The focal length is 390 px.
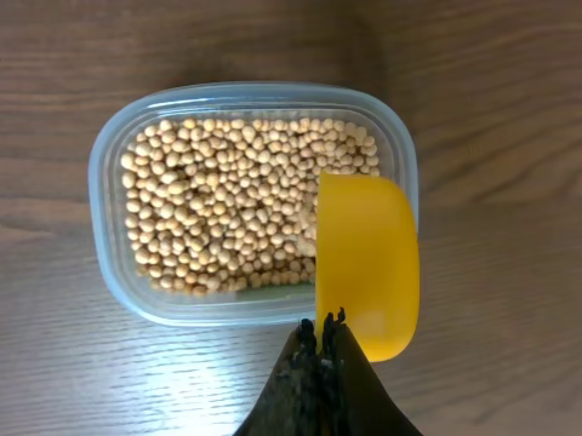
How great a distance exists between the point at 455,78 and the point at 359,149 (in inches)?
4.35

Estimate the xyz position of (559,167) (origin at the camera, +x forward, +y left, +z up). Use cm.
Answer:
(28.1, -19.9, 3.7)

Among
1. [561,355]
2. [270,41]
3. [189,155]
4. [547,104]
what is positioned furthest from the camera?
[561,355]

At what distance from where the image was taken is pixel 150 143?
0.656 ft

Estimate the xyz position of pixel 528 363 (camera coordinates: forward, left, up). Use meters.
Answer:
(0.303, -0.188, -0.116)

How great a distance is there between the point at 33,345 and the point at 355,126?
255 millimetres

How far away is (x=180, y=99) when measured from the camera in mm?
190

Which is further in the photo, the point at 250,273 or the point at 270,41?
the point at 270,41

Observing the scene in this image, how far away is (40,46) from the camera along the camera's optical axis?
0.797 ft

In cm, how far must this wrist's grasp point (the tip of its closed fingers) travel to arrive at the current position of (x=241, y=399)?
21.9

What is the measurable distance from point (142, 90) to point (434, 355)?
27.9cm

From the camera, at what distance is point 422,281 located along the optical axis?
0.950 ft

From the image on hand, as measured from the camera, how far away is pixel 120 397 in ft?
0.918

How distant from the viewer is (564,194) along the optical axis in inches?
11.19

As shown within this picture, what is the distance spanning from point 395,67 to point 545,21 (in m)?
0.113

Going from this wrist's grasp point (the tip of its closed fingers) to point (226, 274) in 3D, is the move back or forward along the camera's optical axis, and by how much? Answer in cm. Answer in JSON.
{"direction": "forward", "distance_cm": 12.3}

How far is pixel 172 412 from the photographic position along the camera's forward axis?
0.285 meters

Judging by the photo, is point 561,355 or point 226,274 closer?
point 226,274

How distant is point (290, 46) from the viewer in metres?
0.254

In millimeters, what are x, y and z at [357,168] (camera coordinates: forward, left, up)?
(216, -37, 27)

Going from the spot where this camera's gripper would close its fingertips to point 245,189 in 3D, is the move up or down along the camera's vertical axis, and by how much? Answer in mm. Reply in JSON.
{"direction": "up", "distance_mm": 50}

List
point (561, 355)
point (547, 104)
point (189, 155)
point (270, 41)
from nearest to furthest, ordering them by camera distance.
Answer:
point (189, 155)
point (270, 41)
point (547, 104)
point (561, 355)

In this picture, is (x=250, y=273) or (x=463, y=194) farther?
(x=463, y=194)

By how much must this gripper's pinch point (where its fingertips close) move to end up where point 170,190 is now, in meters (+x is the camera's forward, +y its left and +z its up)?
(0.109, 0.065, 0.048)

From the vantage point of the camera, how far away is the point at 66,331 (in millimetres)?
270

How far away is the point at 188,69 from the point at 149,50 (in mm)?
26

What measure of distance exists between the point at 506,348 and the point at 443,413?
0.233 feet
